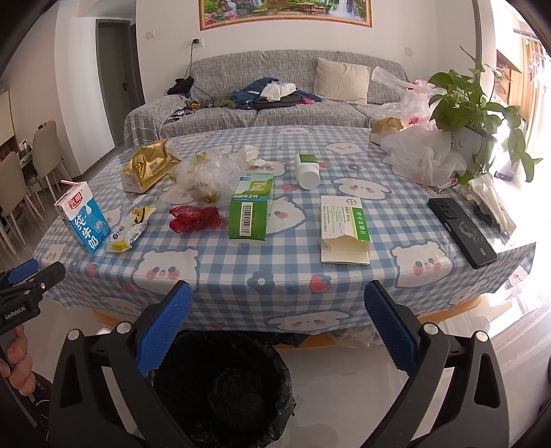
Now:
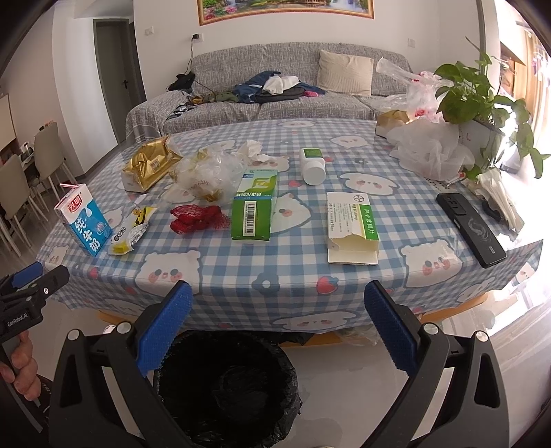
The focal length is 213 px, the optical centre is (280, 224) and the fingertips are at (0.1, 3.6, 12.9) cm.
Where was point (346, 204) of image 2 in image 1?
[339, 206]
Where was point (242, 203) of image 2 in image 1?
[239, 205]
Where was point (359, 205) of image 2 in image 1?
[352, 208]
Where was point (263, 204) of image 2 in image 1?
[259, 206]
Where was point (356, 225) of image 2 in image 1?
[348, 227]
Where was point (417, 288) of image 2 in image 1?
[408, 288]
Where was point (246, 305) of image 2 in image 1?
[241, 303]
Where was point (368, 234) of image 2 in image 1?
[360, 235]
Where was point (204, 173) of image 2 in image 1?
[203, 176]
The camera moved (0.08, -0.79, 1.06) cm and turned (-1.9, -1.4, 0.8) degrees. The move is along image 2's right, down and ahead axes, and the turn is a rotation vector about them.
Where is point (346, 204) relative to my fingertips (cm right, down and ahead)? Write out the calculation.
Match in image 1: (339, 206)
Lens distortion: small
Corrected for the turn = (339, 206) rotated by (1.9, 1.4, -0.8) degrees = (345, 198)
Parallax in y = 198 − 204 = -6 px, too small to triangulate
Depth by eye ≈ 27.4 cm
Right of the camera ≈ 8.8 cm
Down from the camera ≈ -2.7 cm
Offset = (right, down, depth) − fingertips = (8.8, -2.7, 27.4) − (0.1, 3.6, 12.9) = (8.7, -6.3, 14.5) cm
Would the fingertips close on that exact spot? no
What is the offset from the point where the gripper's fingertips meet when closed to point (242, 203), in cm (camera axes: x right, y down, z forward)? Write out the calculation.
Match in image 1: (239, 205)
Lens distortion: small
Corrected for the turn = (239, 205) rotated by (1.9, 1.4, -0.8) degrees = (244, 198)
Parallax in y = 198 − 203 = -5 px, too small to triangulate
Depth by eye ≈ 25.1 cm
Right of the camera = (x − centre x) × depth ÷ focal length = (242 − 280) × 25.1 ÷ 213 = -4.5 cm
Down from the camera = (y − centre y) × depth ÷ focal length = (203 − 224) × 25.1 ÷ 213 = -2.5 cm
Offset = (right, down, depth) − fingertips = (-4.5, -2.5, 25.1) − (0.1, 3.6, 12.9) = (-4.6, -6.1, 12.2) cm
Would the fingertips close on that exact spot? no
